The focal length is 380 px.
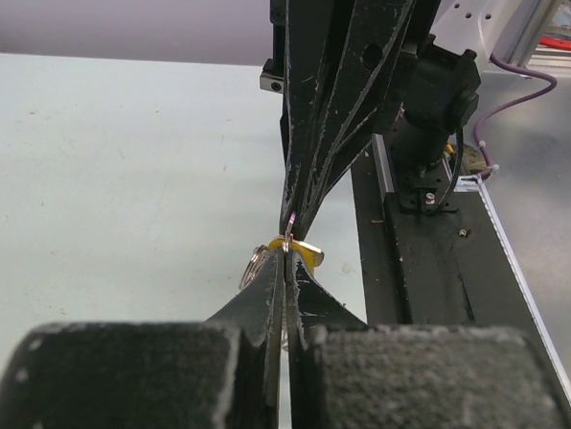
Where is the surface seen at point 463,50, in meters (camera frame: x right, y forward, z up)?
(0.180, 0.374, 0.166)

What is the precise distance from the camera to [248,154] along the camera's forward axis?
0.51m

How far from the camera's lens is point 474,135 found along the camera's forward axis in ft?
1.78

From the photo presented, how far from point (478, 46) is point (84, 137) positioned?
49.7cm

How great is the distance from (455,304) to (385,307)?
6.8 centimetres

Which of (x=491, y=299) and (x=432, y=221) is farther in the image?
(x=432, y=221)

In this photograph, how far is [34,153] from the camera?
1.612 feet

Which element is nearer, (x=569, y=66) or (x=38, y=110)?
(x=38, y=110)

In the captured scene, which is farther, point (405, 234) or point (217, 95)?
point (217, 95)

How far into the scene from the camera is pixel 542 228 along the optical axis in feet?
1.43

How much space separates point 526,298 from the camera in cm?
37.4

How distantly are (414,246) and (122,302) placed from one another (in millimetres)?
307

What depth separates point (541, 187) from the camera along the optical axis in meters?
0.48

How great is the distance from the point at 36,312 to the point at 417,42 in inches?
14.99

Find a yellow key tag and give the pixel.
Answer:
(308, 254)

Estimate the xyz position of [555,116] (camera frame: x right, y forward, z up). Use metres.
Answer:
(0.432, 0.589, 0.157)

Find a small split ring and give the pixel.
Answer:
[252, 266]

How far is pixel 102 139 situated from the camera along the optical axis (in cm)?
51.5

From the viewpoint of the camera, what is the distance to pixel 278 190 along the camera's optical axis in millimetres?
464
